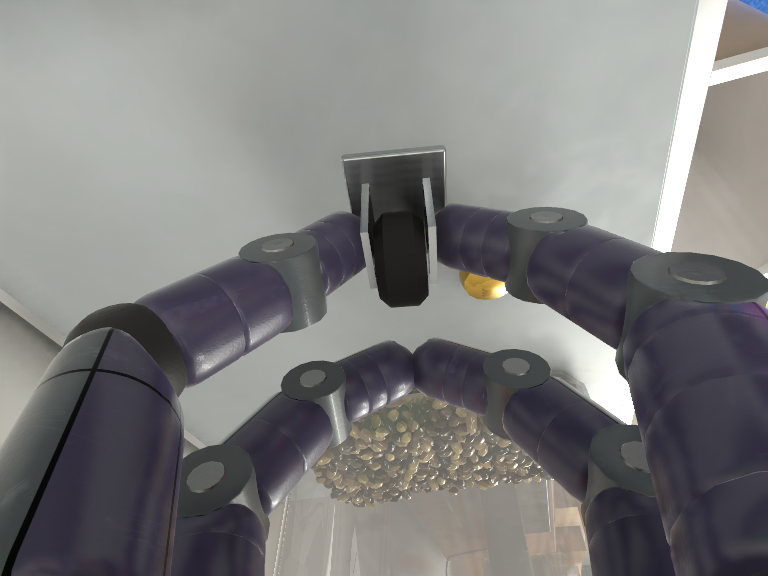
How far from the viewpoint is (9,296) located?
29.9 centimetres

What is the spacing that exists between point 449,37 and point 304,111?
6.8 centimetres

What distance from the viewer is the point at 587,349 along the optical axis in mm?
347

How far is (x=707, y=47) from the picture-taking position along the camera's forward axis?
0.193 metres

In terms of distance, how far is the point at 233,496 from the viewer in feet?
0.341

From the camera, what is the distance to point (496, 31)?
0.186 meters

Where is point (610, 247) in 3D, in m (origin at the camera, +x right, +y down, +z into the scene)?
(0.046, -0.008, 0.097)

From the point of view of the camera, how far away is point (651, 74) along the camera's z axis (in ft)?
0.654

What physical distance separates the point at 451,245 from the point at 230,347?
0.064 meters

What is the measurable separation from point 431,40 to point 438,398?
139 mm

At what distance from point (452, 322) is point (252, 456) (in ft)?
0.727

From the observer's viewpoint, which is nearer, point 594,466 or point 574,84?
point 594,466

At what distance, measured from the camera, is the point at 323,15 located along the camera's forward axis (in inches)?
7.14

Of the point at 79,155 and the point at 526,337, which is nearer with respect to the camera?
the point at 79,155

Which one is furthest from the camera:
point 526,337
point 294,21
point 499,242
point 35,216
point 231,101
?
point 526,337

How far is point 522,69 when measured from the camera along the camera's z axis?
19.7 centimetres

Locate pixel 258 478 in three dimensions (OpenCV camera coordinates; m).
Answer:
(-0.030, 0.045, 0.113)

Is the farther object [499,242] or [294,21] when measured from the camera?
[294,21]

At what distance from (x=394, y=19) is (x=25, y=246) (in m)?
0.236

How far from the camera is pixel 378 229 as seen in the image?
130mm

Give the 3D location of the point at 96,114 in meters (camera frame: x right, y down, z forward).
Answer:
(-0.127, -0.077, 0.210)

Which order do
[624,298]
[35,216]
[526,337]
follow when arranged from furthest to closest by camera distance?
1. [526,337]
2. [35,216]
3. [624,298]
